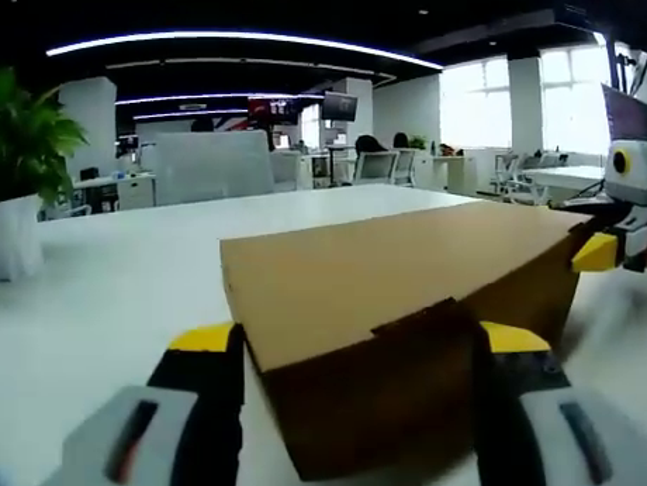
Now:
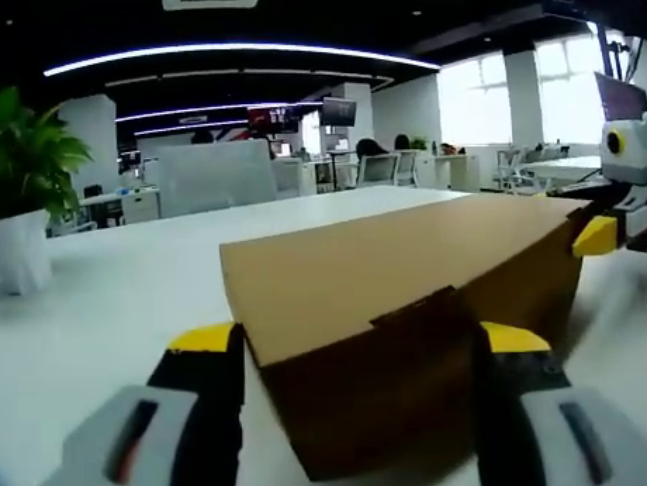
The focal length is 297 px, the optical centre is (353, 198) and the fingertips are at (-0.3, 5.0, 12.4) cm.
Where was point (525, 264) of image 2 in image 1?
[524, 276]
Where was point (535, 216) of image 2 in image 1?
[536, 228]
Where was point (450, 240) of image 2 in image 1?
[450, 248]
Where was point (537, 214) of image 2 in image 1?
[539, 227]
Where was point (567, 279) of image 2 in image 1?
[564, 293]
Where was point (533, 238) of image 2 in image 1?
[535, 252]
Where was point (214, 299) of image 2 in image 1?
[213, 295]
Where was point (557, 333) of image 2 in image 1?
[554, 339]
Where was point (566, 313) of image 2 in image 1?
[560, 326]
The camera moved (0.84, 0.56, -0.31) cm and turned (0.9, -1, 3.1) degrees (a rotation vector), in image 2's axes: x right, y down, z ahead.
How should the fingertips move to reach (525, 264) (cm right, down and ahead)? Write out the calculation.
Same point in image 1: (524, 276)
Lens distortion: too large to triangulate
Estimated depth ~ 14.7 cm
Right of the camera ~ 9.9 cm
Down from the camera ~ 3.7 cm
Offset = (right, down, depth) - fingertips = (9.9, 3.7, 14.7) - (-0.3, 5.0, 12.4) = (10.2, -1.3, 2.3) cm
Between the fingers? no
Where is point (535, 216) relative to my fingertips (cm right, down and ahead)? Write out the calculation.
Same point in image 1: (536, 228)
Lens distortion: too large to triangulate
Estimated depth ~ 20.5 cm
Right of the camera ~ 14.5 cm
Down from the camera ~ 1.4 cm
Offset = (right, down, depth) - fingertips = (14.5, 1.4, 20.5) - (-0.3, 5.0, 12.4) = (14.8, -3.6, 8.1) cm
Between the fingers? no
